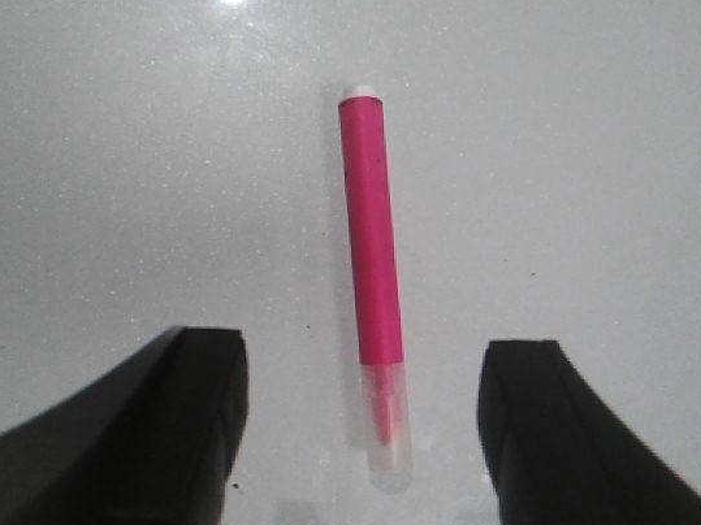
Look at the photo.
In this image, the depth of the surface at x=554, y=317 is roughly 23cm.
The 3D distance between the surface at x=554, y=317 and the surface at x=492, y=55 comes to 10cm.
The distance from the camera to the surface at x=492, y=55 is 24cm.
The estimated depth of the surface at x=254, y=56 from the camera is 23cm.
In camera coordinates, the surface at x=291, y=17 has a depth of 23cm.
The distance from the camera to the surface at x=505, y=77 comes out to 24cm.
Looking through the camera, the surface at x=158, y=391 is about 10cm away.
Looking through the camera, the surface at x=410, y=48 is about 24cm away.
